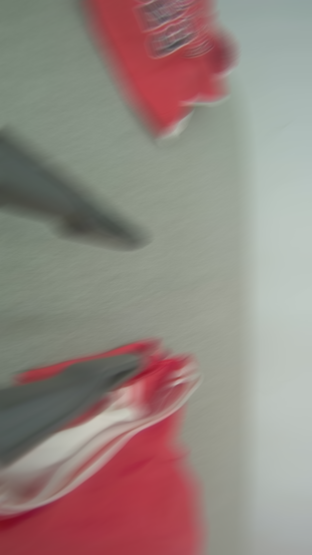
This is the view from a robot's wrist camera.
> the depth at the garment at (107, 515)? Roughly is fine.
The camera is separated from the garment at (107, 515) by 145 mm.
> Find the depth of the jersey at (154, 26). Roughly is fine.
From the lens, the jersey at (154, 26) is about 208 mm away.
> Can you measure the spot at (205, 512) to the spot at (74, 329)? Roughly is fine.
The real-world distance between the spot at (205, 512) and the spot at (74, 329) is approximately 286 mm.
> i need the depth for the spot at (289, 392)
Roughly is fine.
The camera's distance to the spot at (289, 392) comes out to 558 mm.
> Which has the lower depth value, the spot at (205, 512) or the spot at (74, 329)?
From the camera's viewpoint, the closer of the spot at (205, 512) and the spot at (74, 329) is the spot at (74, 329).
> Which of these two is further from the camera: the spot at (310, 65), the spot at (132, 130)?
Seen from the camera, of the spot at (310, 65) and the spot at (132, 130) the further one is the spot at (310, 65).
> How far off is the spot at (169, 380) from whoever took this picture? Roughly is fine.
Measured from the camera, the spot at (169, 380) is 183 mm away.
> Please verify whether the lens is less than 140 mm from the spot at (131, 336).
No.
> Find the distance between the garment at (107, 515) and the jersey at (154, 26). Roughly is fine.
The direct distance between the garment at (107, 515) and the jersey at (154, 26) works out to 354 mm.
